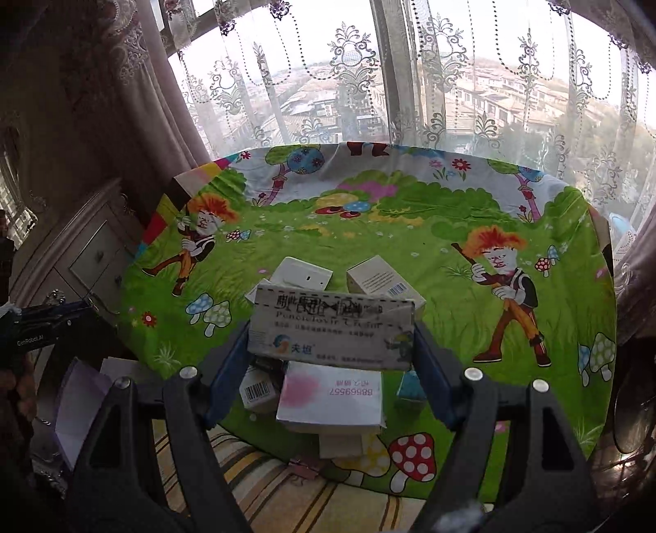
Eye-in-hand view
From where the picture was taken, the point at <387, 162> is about 553 mm away.
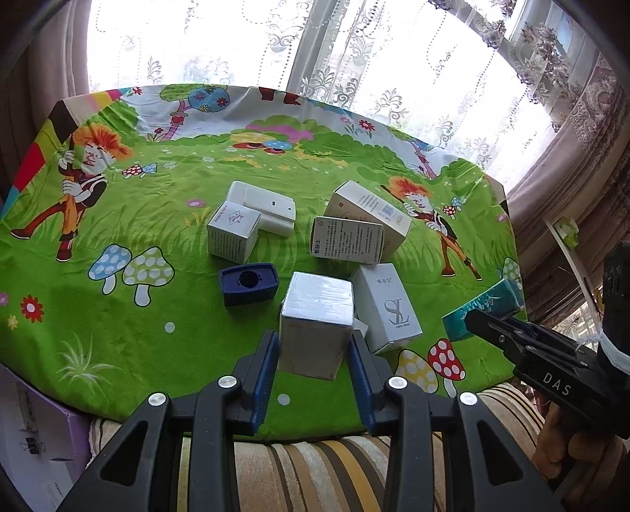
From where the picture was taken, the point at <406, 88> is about 474 mm away.
